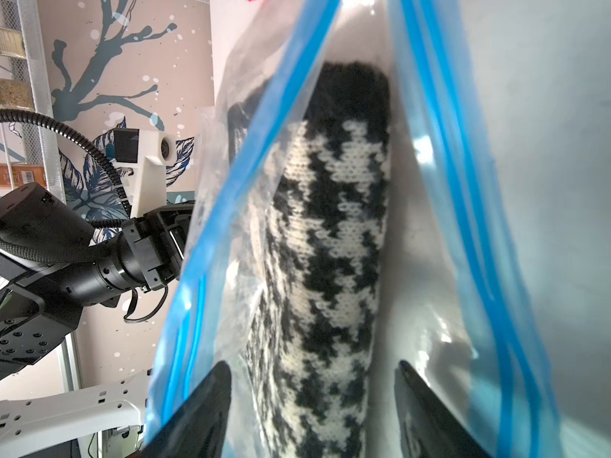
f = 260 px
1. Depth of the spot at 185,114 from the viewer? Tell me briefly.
Around 674 mm.
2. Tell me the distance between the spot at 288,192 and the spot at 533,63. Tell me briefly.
Roughly 72 mm.
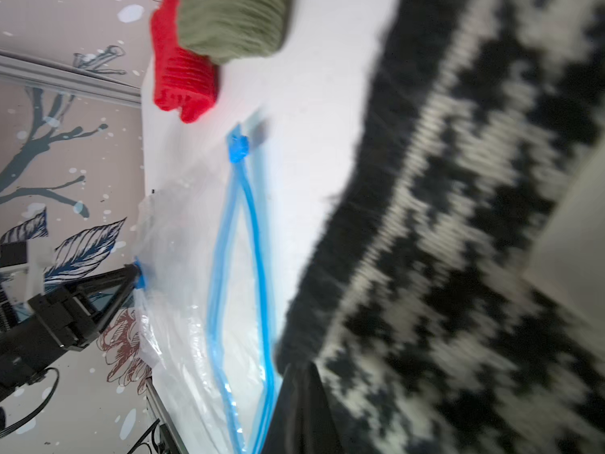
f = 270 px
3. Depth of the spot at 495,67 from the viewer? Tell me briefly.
Around 67 mm.
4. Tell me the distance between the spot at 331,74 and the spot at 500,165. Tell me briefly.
Roughly 126 mm.
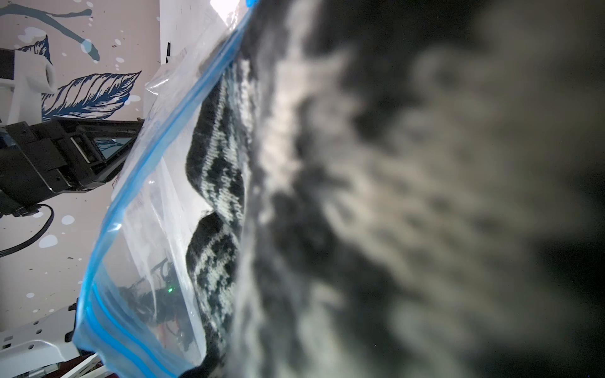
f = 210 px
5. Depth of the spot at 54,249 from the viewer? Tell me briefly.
Around 548 mm.
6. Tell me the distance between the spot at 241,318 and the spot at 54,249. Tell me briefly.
Roughly 788 mm.
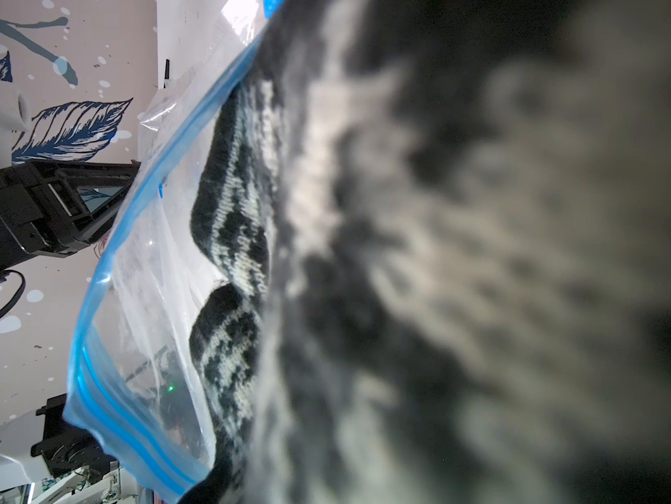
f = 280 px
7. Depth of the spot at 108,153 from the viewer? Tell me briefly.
Around 597 mm.
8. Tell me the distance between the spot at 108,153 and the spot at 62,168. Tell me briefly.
Roughly 447 mm.
